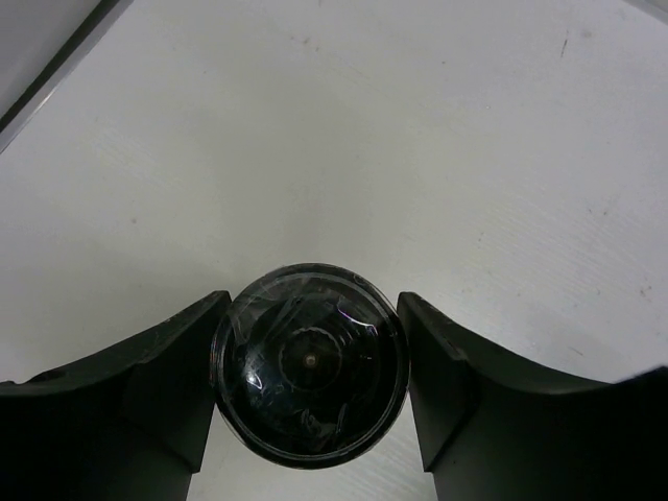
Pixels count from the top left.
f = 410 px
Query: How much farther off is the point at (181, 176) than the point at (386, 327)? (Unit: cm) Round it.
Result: 14
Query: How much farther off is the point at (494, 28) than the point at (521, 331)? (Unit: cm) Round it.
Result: 4
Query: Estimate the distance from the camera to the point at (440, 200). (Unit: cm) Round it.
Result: 28
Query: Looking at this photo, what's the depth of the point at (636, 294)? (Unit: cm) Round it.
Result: 28
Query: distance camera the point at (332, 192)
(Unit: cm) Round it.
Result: 28
